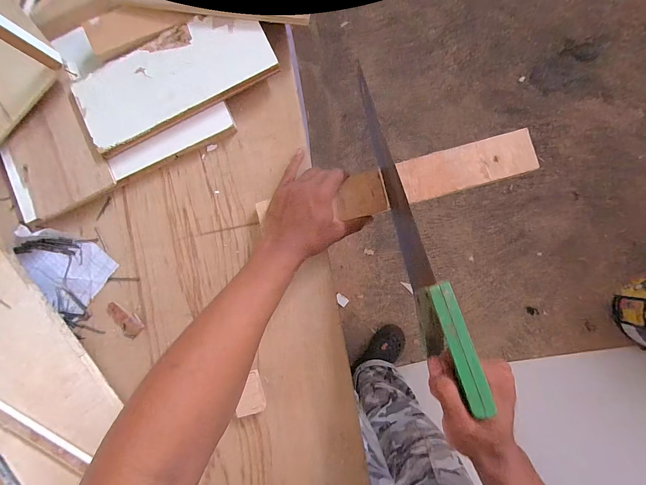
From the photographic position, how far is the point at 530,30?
1105mm

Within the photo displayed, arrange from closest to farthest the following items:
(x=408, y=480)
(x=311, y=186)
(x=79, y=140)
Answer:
(x=311, y=186)
(x=79, y=140)
(x=408, y=480)

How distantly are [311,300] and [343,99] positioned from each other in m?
0.993

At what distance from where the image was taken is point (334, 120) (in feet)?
3.867

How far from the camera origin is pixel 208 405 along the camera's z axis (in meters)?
0.224

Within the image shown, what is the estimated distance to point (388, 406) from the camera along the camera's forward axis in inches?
33.33

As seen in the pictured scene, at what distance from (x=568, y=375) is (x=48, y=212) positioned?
1.560m

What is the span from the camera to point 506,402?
0.897ft

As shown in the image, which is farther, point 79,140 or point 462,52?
point 462,52

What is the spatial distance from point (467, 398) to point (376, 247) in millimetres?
931

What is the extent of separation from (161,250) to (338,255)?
2.658 ft

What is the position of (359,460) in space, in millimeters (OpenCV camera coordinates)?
(50, 298, 405)

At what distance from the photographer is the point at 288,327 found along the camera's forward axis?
1.379ft

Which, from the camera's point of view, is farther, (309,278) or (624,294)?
(624,294)

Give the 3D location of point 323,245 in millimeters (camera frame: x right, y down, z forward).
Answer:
(0, 4, 372)

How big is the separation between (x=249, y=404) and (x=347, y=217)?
285 millimetres

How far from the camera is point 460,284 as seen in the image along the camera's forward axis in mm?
1131

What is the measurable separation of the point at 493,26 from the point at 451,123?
0.385m

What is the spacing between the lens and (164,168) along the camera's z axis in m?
0.439

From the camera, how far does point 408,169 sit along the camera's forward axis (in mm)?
396

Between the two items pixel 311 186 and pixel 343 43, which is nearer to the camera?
pixel 311 186

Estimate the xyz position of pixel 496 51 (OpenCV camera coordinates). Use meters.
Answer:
(0.662, -0.728, 1.132)

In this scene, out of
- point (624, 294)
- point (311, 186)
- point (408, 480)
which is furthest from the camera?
point (624, 294)
